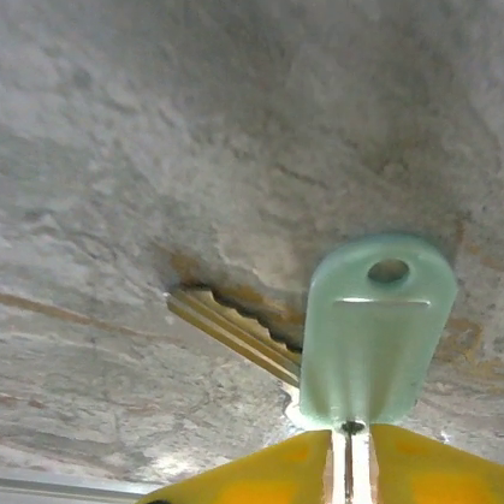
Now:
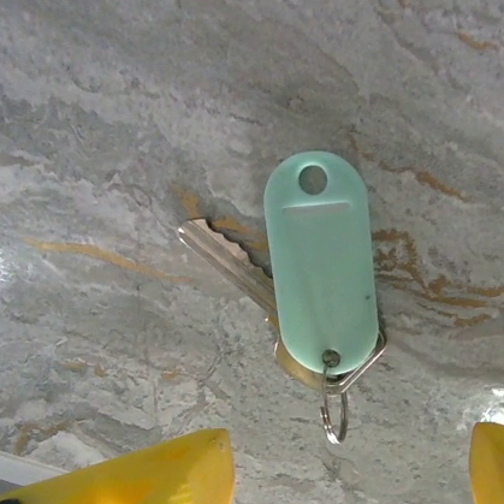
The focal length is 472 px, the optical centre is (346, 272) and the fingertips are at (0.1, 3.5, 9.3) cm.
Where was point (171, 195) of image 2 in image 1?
[153, 253]
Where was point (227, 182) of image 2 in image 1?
[252, 249]
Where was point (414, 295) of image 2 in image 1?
[458, 370]
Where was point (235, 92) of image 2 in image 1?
[291, 133]
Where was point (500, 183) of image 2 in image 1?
out of view
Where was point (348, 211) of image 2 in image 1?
[423, 310]
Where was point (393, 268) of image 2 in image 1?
[448, 350]
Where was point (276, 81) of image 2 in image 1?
[372, 132]
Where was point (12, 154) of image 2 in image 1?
out of view
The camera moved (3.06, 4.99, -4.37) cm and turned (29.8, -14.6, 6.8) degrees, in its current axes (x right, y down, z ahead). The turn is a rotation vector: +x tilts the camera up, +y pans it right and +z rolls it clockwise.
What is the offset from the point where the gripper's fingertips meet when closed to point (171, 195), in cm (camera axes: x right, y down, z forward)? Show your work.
Same point in image 1: (153, 253)
Lens distortion: small
With the camera's turn undone = (153, 253) rotated by (-29.8, 14.6, -6.8) degrees = (284, 529)
Shift in y = 529 - 195 = 334 px
Pixels from centre = 529 - 272 = 257 px
Depth = (focal length × move down - pixels from centre × move ahead) / shift = (472 × 4.99 - 257 × (-4.37)) / 334 = (2355.28 - (-1123.09)) / 334 = 3478.37 / 334 = 10.4 cm
Right of the camera = (x - centre x) × depth / focal length = (171 - 346) × 10.4 / 472 = -3.9 cm
Down from the camera = (y - centre y) × depth / focal length = (195 - 272) × 10.4 / 472 = -1.7 cm
Offset = (right, down, depth) - fingertips = (-3.9, -1.7, 10.4) - (0.1, 3.5, 9.3) = (-4.0, -5.2, 1.1) cm
Between the fingers? no
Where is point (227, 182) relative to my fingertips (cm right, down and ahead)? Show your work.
Same point in image 1: (252, 249)
Lens distortion: small
With the camera's turn undone = (252, 249) rotated by (-29.8, 14.6, -6.8) degrees = (386, 517)
Shift in y = 517 - 182 = 335 px
Pixels from centre = 517 - 272 = 245 px
Depth = (focal length × move down - pixels from centre × move ahead) / shift = (472 × 4.99 - 245 × (-4.37)) / 335 = (2355.28 - (-1070.65)) / 335 = 3425.93 / 335 = 10.2 cm
Right of the camera = (x - centre x) × depth / focal length = (227 - 346) × 10.2 / 472 = -2.6 cm
Down from the camera = (y - centre y) × depth / focal length = (182 - 272) × 10.2 / 472 = -1.9 cm
Offset = (right, down, depth) - fingertips = (-2.6, -1.9, 10.2) - (0.1, 3.5, 9.3) = (-2.7, -5.4, 0.9) cm
Between the fingers? no
